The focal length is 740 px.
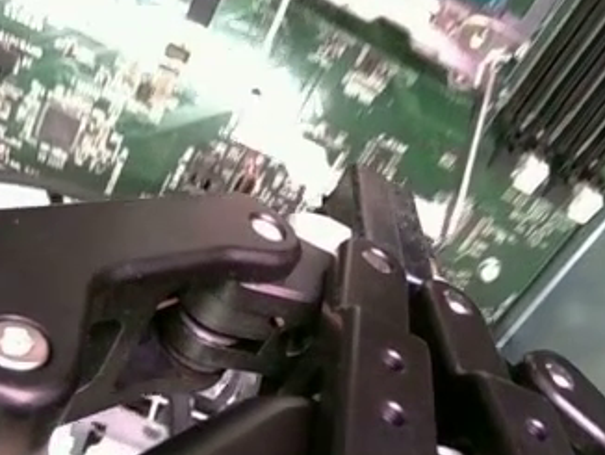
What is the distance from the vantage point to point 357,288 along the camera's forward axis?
0.110m

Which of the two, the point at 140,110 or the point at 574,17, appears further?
the point at 140,110

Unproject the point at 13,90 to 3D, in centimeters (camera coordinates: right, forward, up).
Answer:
(-8.7, 22.7, 4.2)

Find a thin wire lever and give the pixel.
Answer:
(481, 127)

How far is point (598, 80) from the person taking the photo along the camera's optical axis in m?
0.216

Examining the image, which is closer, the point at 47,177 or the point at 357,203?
the point at 357,203

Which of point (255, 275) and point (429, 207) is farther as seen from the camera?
point (429, 207)

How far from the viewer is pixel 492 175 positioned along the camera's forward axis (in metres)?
0.235

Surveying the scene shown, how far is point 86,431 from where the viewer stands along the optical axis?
7.35 inches

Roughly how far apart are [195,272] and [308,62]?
0.434 ft

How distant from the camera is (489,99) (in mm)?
220

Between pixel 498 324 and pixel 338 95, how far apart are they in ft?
0.337

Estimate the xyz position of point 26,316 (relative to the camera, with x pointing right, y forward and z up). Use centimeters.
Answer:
(-2.8, 7.4, -0.9)

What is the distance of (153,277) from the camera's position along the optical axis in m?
0.094

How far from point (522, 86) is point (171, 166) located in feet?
0.362

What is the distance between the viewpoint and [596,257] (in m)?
0.232

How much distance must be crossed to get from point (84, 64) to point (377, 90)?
87 millimetres

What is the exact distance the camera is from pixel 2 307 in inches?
2.89
